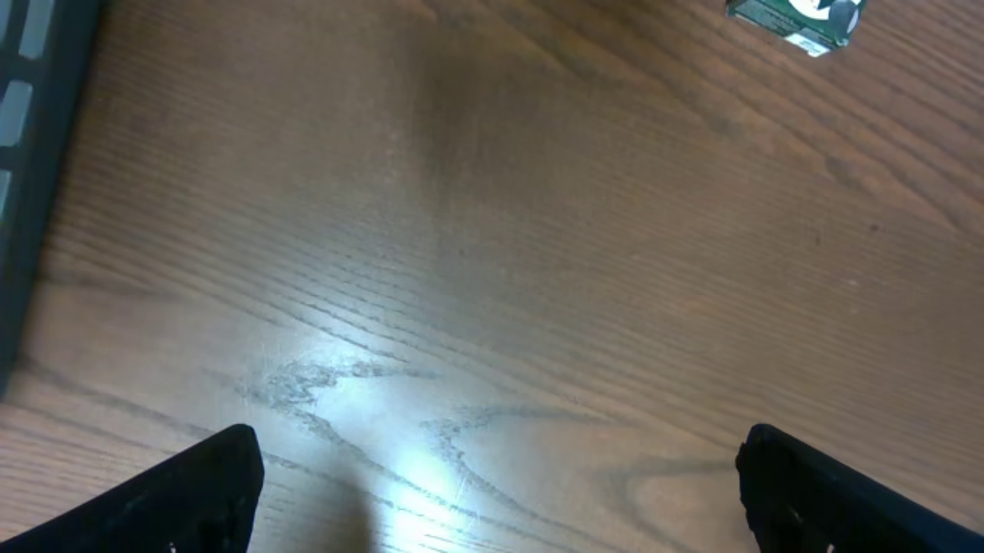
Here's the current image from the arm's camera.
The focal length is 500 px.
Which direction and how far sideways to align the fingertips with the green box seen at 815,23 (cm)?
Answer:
16.7 centimeters to the right
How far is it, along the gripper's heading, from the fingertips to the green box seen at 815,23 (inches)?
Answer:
8.6 inches
